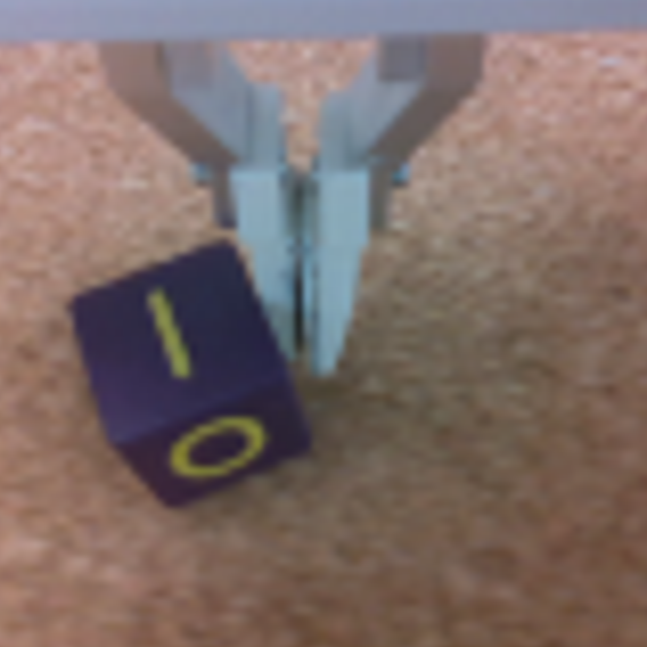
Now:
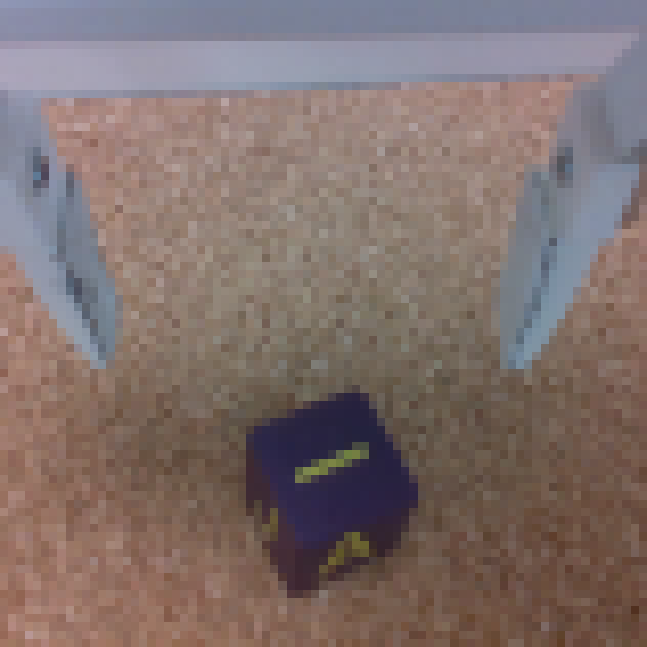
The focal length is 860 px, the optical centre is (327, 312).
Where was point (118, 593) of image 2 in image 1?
out of view
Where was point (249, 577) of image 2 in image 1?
out of view
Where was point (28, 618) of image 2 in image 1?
out of view
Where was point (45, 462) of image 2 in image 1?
out of view
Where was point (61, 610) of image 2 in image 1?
out of view
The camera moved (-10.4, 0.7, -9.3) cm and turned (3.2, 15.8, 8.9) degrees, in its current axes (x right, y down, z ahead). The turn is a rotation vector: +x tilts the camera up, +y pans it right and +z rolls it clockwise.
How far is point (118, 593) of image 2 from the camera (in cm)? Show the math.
Same point in image 1: out of view, so can't triangulate
Estimated depth ~ 23.0 cm
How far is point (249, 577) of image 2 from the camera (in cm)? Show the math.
Same point in image 1: out of view, so can't triangulate
Estimated depth ~ 23.5 cm
